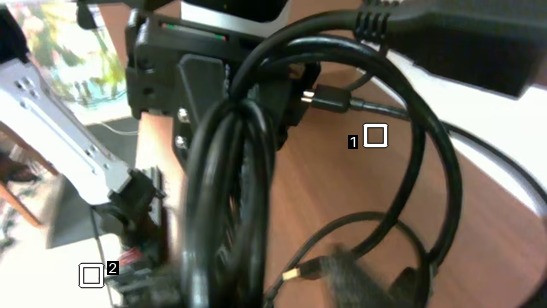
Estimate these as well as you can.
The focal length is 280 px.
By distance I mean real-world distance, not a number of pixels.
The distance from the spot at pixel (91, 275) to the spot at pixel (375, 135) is 142.4 cm.
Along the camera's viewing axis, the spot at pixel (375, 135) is 76.2 cm out.
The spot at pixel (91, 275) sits 131.5 cm from the camera.
